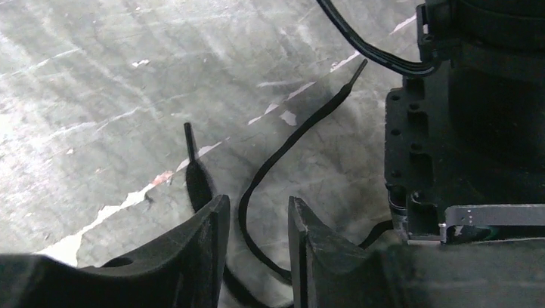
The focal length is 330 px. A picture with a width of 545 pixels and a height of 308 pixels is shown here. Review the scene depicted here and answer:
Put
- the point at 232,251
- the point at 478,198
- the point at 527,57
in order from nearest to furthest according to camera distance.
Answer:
the point at 527,57, the point at 478,198, the point at 232,251

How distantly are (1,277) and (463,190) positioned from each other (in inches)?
4.03

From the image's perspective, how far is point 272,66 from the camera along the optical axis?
165 mm

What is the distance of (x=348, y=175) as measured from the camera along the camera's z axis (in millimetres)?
183

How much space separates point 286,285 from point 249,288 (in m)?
0.021

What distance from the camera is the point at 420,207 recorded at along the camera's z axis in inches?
3.83

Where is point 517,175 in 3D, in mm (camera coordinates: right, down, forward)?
(68, 6, 90)

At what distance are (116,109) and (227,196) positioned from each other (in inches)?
2.50

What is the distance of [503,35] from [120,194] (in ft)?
0.489

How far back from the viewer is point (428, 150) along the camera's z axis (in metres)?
0.107

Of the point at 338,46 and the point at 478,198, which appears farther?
the point at 338,46

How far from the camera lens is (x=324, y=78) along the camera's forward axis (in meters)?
0.174

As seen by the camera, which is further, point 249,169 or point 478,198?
point 249,169

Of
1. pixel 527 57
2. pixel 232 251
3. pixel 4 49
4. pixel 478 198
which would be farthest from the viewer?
pixel 232 251

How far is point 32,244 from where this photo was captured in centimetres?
14.0

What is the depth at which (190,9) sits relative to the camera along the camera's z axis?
15.1cm

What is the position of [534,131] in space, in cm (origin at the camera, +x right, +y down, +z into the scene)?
(6.5, -0.6, 8.1)

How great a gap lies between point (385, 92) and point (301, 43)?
0.056 metres

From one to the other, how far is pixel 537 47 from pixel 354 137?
116 millimetres

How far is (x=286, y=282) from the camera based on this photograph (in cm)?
17.7

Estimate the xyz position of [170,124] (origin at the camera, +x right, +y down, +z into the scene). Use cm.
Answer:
(-4.8, -1.4, 15.3)

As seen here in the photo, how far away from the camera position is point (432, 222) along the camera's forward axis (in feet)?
0.317
